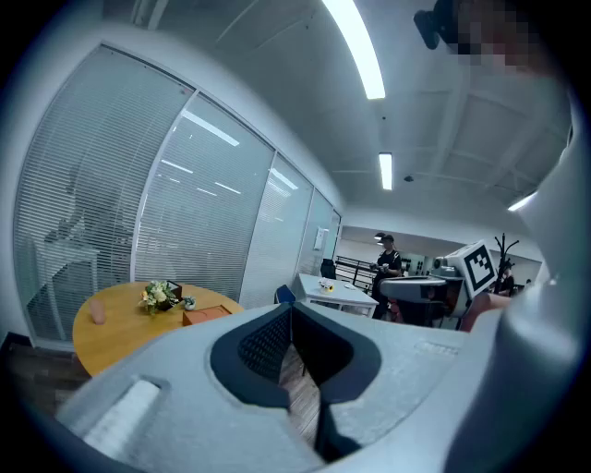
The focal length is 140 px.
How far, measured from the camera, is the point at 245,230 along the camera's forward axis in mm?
1512

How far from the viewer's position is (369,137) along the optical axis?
217.3 centimetres

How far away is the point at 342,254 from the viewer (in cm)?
475.2

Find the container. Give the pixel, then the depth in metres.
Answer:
[205,315], 0.606 metres

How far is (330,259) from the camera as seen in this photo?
13.271 feet

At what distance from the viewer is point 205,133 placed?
95.6 centimetres

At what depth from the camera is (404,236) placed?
11.848ft

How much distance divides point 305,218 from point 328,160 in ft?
5.33

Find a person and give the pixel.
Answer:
(385,261)

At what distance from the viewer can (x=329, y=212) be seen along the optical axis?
3.41 meters

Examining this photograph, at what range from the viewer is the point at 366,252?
4400mm

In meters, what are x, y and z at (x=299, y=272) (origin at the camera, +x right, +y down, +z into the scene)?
(0.104, 0.710, 2.624)

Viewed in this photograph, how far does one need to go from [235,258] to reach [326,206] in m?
2.45

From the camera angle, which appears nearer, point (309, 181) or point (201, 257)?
point (201, 257)

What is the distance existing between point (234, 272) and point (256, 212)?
0.74 m

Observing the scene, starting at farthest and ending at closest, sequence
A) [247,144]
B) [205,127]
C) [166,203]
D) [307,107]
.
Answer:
[307,107] > [247,144] > [205,127] > [166,203]

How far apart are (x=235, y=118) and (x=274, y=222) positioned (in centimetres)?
132.3

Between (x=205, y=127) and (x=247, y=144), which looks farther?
(x=247, y=144)

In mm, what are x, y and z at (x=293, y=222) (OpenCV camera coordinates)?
(-17, -212, 2227)

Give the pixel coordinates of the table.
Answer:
[112,319]
